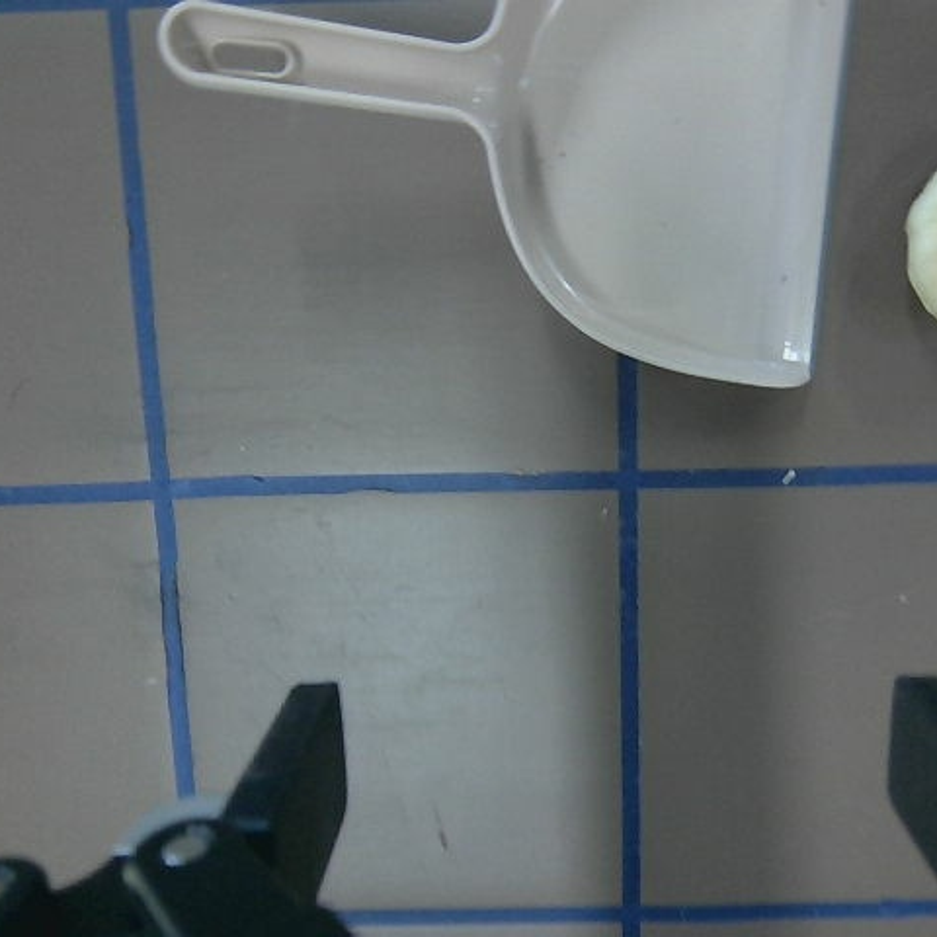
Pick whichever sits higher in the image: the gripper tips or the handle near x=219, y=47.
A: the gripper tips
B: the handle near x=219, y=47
B
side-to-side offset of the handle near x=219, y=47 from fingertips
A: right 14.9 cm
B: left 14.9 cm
B
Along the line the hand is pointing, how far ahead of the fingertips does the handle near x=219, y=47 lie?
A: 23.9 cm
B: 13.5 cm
A
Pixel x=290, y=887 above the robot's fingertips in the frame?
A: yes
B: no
B
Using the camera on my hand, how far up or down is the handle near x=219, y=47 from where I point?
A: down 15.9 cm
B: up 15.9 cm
B
